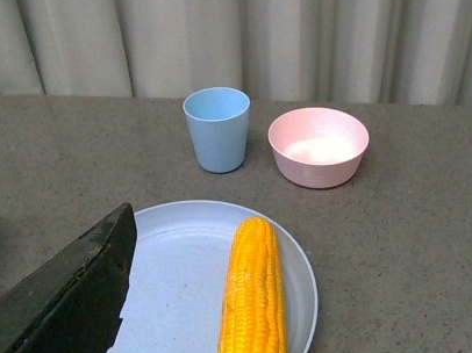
Question: Quick one: lateral offset from the jaws to the cob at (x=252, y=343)?
[a] 0.026 metres to the right [b] 0.026 metres to the left
Answer: [b]

Question: Along the line the hand is pointing, how far ahead of the fingertips does the cob lie?
[a] 0.114 metres [b] 0.218 metres [c] 0.059 metres
Answer: [a]

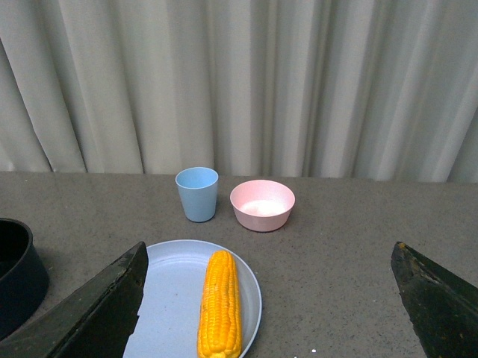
Question: Quick one: lateral offset from the jaws to the cob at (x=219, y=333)?
[a] 0.029 metres to the right [b] 0.029 metres to the left
Answer: [b]

Question: Along the line the hand is pointing, how far ahead of the fingertips does the cob lie?
[a] 0.067 metres [b] 0.112 metres [c] 0.189 metres
Answer: [b]

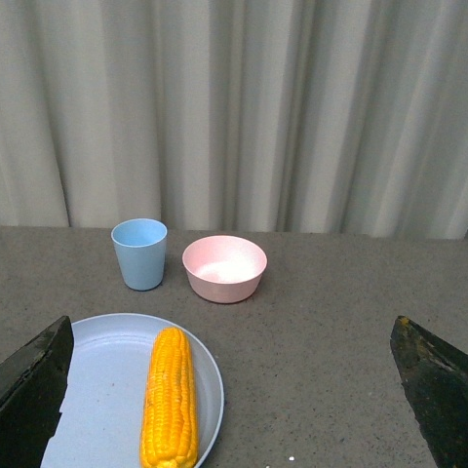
Question: Quick one: lateral offset from the jaws to the cob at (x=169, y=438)?
[a] 0.027 metres to the left [b] 0.027 metres to the right
Answer: [a]

Question: Along the line the hand is pointing, how far ahead of the fingertips does the cob lie?
[a] 0.066 metres [b] 0.111 metres [c] 0.188 metres
Answer: [b]

